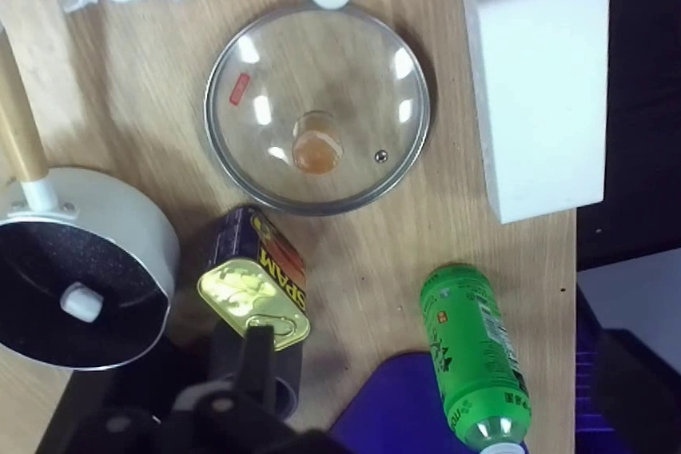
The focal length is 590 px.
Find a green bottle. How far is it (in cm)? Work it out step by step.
Pixel: (483, 392)
Endpoints: (438, 383), (517, 363)
Apparent span = √((517 - 438)² + (383 - 363)²) = 81 px
Physical span ≈ 6.3 cm
Distance from the camera = focal length · physical span / apparent span = 590 · 6.3 / 81 = 45.9 cm
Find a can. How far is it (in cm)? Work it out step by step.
Pixel: (252, 284)
Endpoints: (216, 239), (309, 332)
Apparent span = √((309 - 216)² + (332 - 239)²) = 132 px
Physical span ≈ 10.5 cm
Distance from the camera = focal length · physical span / apparent span = 590 · 10.5 / 132 = 46.9 cm
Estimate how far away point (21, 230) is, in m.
0.510
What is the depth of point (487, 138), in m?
0.404
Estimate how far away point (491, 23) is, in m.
0.343
